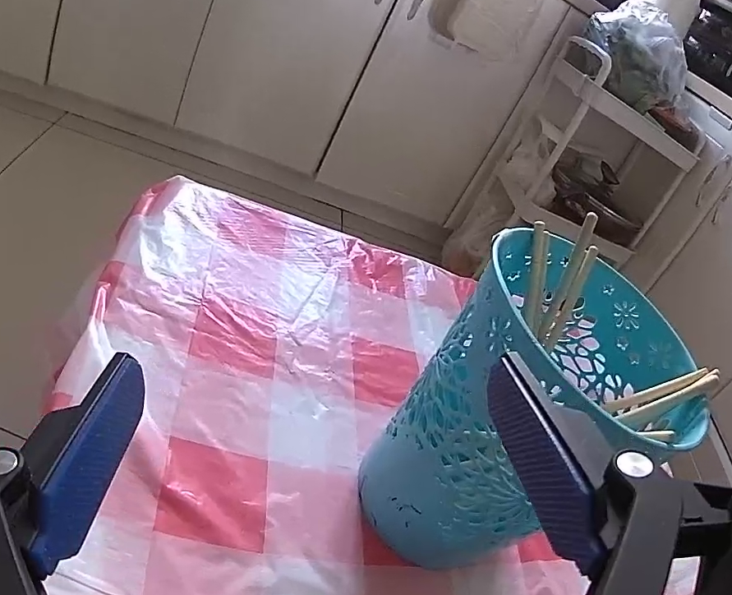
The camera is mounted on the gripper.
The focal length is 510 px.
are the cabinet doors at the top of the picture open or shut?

they're shut

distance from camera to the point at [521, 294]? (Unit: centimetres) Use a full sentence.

From the viewpoint of this photo, the point at [521, 294] is 26.1 centimeters away.

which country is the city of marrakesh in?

marrakesh is in morocco.

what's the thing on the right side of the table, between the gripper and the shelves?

it's a teal plastic basket with cut-out flower patterns.

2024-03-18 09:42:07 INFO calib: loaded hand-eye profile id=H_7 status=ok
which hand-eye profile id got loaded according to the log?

the log shows profile id H_7 was loaded.

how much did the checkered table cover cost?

can't tell from the photo

